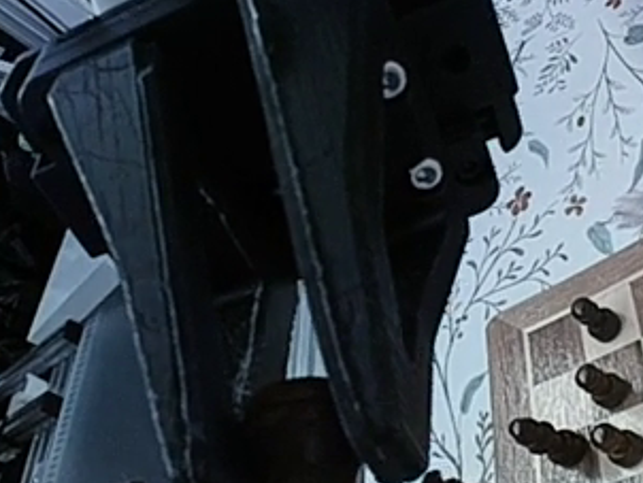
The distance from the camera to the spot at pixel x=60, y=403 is 85.8cm.
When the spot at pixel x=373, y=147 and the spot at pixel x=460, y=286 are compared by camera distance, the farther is the spot at pixel x=460, y=286.
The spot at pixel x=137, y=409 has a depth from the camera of 69.9cm.
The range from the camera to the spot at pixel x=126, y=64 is 11.7cm.
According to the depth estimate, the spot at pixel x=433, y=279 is 13.1cm from the camera.
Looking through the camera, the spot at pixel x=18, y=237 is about 353.5cm away.
